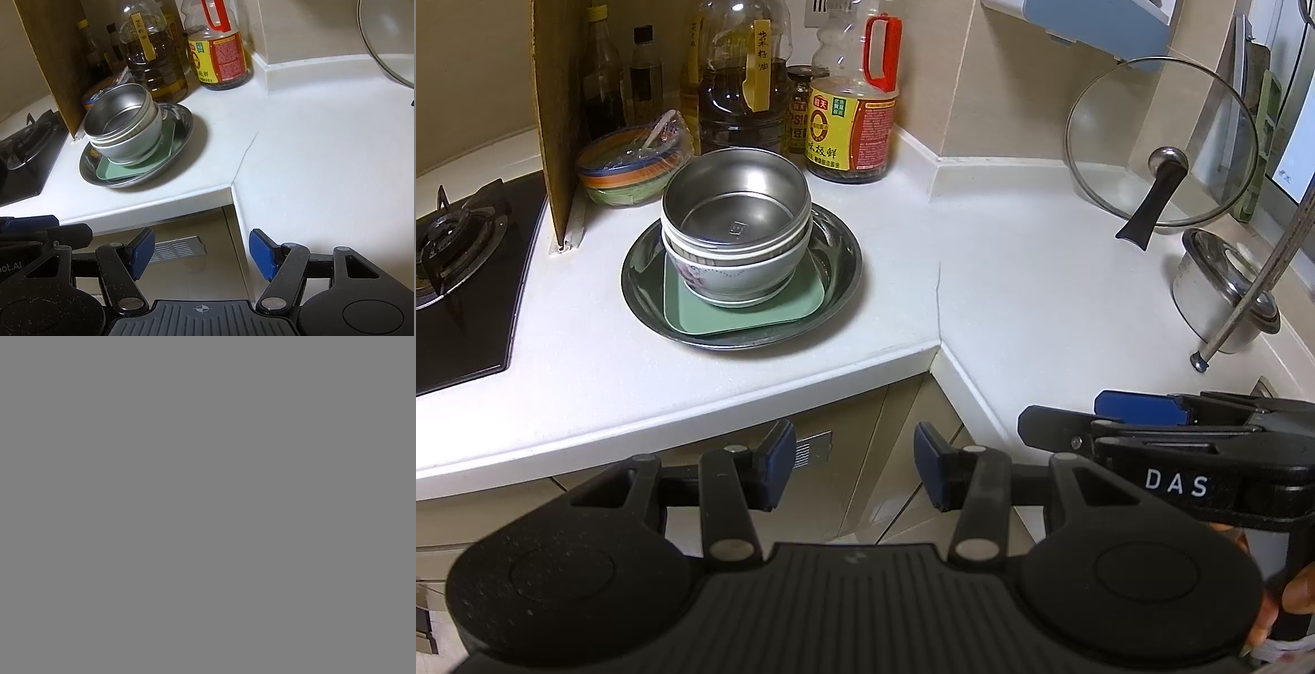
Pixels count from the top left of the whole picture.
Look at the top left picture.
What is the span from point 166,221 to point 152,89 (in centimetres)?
27.9

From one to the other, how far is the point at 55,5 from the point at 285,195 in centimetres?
66.3

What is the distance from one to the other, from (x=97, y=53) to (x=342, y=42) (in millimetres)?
626

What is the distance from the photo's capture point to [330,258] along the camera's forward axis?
0.271 ft

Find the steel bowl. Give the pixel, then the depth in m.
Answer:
[121,116], 0.384 m

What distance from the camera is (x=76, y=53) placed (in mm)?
538

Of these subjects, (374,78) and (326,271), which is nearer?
(326,271)

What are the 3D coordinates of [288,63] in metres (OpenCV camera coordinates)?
(0.158, -0.202, 0.423)

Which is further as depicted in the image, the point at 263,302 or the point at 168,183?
the point at 168,183

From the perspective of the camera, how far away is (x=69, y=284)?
0.191 ft

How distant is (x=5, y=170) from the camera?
528mm

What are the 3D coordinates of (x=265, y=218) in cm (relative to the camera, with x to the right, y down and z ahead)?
(6.7, 5.8, 27.2)

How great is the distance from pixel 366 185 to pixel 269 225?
14.2 centimetres

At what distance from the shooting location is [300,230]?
25.1 centimetres

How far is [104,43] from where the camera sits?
2.014 ft

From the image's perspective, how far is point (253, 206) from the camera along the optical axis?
0.941 ft

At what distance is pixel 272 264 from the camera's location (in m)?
0.096

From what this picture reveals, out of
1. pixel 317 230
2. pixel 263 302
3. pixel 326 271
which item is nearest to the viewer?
pixel 263 302
